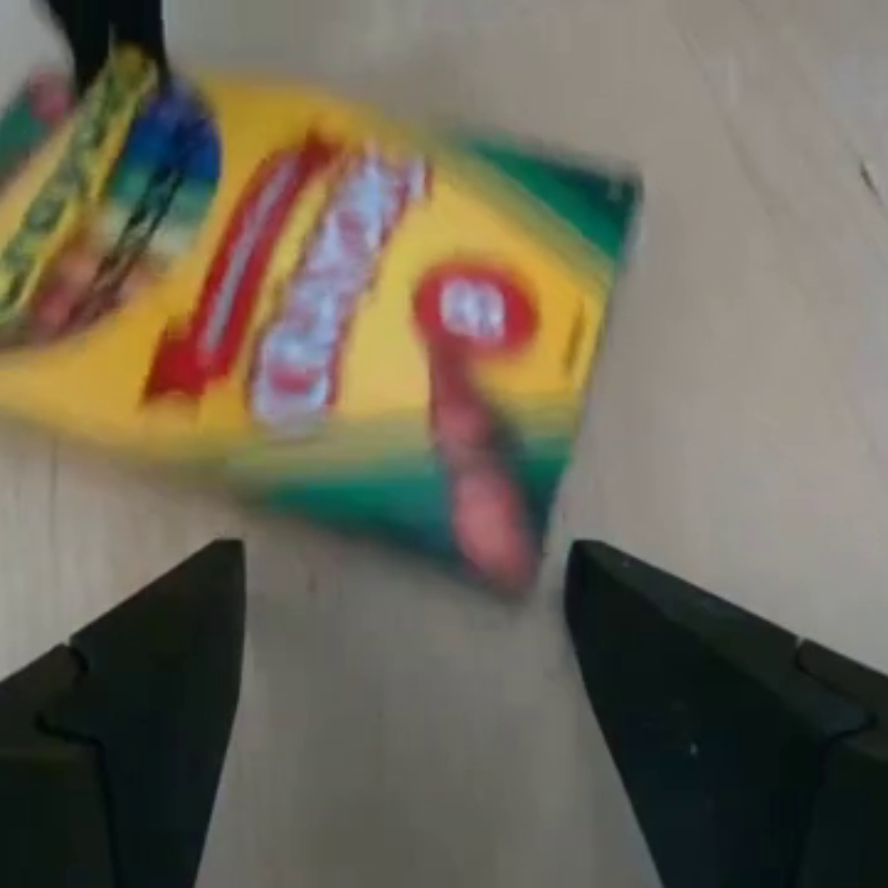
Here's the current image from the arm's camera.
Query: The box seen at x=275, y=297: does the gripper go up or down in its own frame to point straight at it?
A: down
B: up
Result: B: up
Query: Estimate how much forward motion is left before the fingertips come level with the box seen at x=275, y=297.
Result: 1.6 cm
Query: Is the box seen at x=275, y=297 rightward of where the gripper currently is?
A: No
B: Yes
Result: A: No
